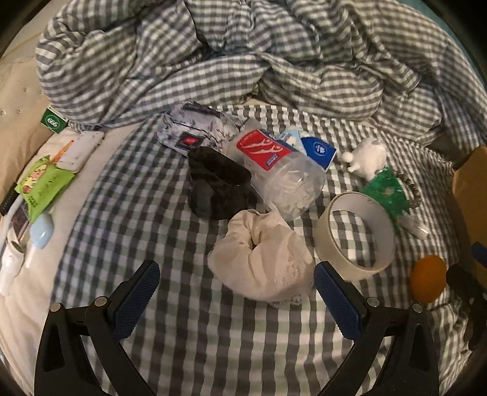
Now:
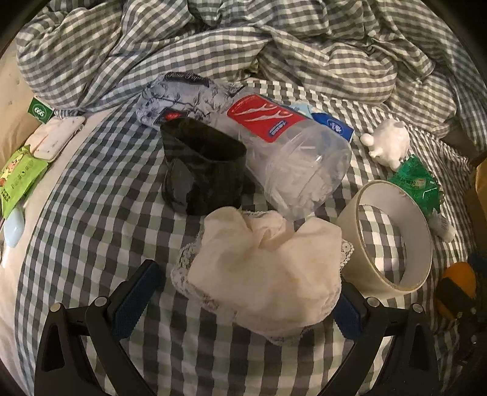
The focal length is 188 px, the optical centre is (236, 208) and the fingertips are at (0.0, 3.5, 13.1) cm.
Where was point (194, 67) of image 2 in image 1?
[203, 93]
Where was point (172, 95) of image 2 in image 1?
[188, 121]
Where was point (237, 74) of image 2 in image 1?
[240, 98]
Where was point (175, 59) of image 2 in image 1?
[187, 85]
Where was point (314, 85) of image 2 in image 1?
[307, 107]
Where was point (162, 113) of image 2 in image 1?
[181, 137]
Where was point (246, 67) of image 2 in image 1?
[248, 92]
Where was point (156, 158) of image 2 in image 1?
[179, 175]
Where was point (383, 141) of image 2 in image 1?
[360, 158]
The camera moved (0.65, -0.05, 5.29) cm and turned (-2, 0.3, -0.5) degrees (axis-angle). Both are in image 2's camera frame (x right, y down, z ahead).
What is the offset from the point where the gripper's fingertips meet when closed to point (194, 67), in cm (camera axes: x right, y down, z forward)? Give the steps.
In image 1: (203, 93)
Lens distortion: too large to triangulate
Depth ≈ 21.0 cm
Right of the camera ≈ -6.0 cm
Down from the camera ≈ -20.3 cm
Offset = (right, down, depth) - fingertips = (-6.0, -20.3, 21.0) - (0.0, 3.5, 13.1) = (-6.0, -23.8, 7.9) cm
Is that point where the fingertips would close? no
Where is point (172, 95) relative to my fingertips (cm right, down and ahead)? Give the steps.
In image 1: (188, 121)
Lens distortion: too large to triangulate
Depth ≈ 17.4 cm
Right of the camera ≈ -7.2 cm
Down from the camera ≈ -12.7 cm
Offset = (right, down, depth) - fingertips = (-7.2, -12.7, 17.4) - (0.0, 3.5, 13.1) = (-7.2, -16.2, 4.3) cm
Is that point where the fingertips would close? no
